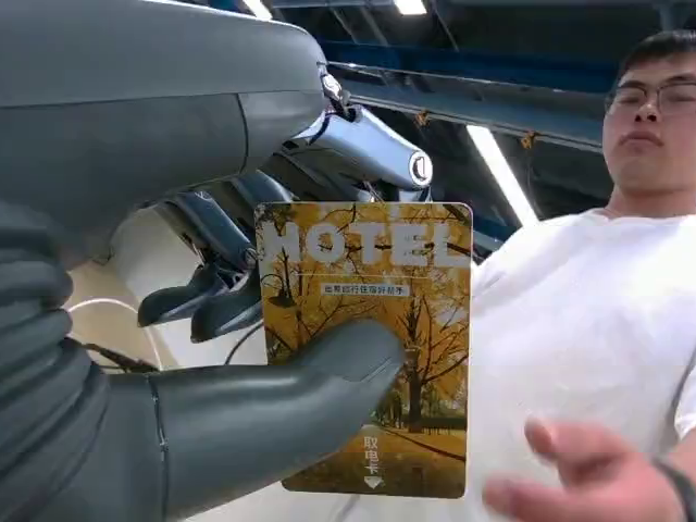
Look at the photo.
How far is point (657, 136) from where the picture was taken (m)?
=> 0.559m
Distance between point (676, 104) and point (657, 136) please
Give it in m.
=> 0.041m
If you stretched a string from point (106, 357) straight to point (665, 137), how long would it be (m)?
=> 0.810m
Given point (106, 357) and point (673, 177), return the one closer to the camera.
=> point (673, 177)
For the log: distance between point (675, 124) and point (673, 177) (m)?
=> 0.066m
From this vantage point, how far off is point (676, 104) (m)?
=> 0.545m
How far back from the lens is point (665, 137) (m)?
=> 0.557m
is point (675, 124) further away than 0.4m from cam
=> yep
